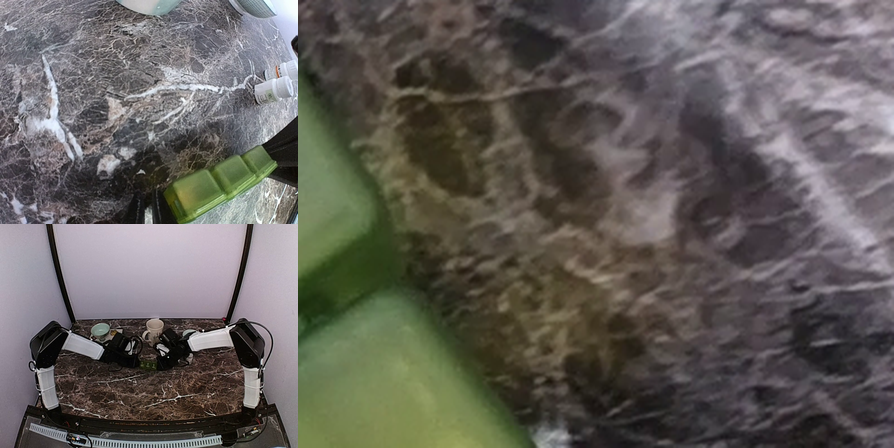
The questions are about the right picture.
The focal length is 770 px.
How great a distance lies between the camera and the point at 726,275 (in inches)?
3.66

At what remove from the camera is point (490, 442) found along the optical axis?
72 mm

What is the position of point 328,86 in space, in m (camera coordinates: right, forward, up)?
(-0.038, 0.104, 0.019)

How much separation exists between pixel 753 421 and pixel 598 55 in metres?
0.05

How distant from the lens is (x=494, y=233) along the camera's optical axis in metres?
0.10

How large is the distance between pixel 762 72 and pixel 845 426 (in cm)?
4.5

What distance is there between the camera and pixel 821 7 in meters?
0.08

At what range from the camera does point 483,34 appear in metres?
0.10

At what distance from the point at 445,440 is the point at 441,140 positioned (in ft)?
0.14

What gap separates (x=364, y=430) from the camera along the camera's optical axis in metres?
0.07

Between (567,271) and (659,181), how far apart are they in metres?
0.02

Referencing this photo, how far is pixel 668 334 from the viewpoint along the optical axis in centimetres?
9.7

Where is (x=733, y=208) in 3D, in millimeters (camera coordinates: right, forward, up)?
(16, 91, 2)

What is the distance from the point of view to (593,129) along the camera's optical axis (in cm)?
9.4

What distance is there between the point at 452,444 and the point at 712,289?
0.125 feet

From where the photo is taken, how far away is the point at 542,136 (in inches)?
3.79

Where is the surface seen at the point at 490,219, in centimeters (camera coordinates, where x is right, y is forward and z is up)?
(-1.4, 10.1, 0.1)

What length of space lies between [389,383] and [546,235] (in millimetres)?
34
